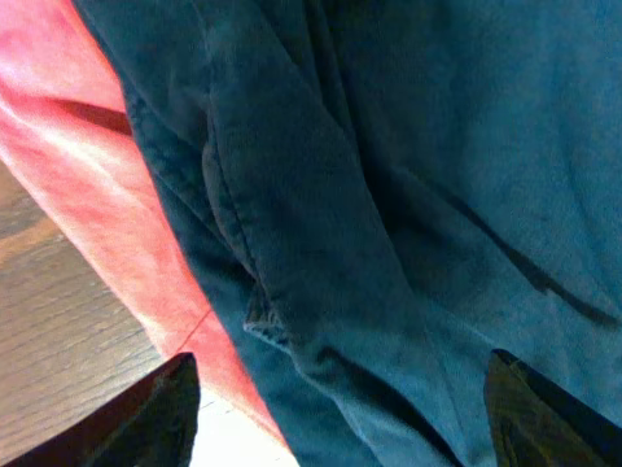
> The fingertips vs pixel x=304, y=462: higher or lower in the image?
higher
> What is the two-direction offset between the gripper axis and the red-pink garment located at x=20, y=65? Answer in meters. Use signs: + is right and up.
[-0.107, 0.064]
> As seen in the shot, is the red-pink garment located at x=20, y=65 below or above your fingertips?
above
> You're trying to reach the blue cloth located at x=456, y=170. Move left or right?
right
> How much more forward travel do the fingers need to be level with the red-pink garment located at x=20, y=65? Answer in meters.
0.077
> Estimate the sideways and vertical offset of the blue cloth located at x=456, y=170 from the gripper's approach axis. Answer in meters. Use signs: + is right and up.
[0.039, 0.032]
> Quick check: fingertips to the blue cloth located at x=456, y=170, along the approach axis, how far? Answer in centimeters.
6.4
